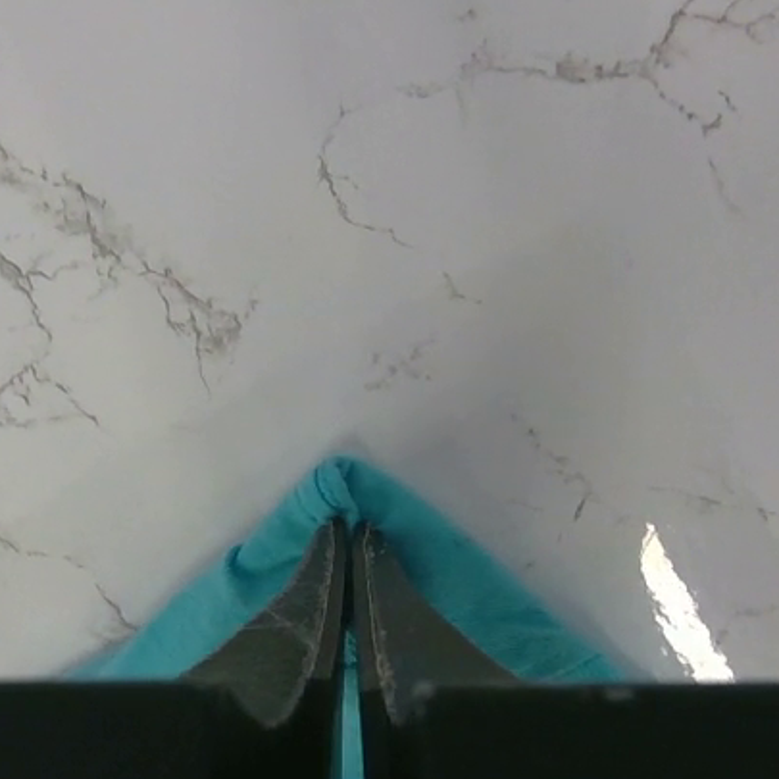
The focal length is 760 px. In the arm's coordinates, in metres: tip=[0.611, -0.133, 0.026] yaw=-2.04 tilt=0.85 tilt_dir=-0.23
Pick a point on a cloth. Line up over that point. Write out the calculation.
Cloth: at (472, 591)
Going straight down, the gripper lands at: (358, 539)
Gap right in the image ≈ 0.023 m
Gap up in the image ≈ -0.010 m
Image right, in the arm's axes = (cos(yaw), sin(yaw)) = (cos(-2.04), sin(-2.04)) = (-0.452, -0.892)
Image up, in the arm's axes = (-sin(yaw), cos(yaw)) = (0.892, -0.452)
Move = gap right × image right + gap up × image up = 0.023 × (-0.452, -0.892) + (-0.010) × (0.892, -0.452) = (-0.019, -0.016) m
Target = tip + move = (0.611, -0.133) + (-0.019, -0.016) = (0.592, -0.149) m
Distance to move = √((-0.019)² + (-0.016)²) = 0.025 m
Lined up before moving (within 0.02 m)? 0.025 ≥ 0.02, so no
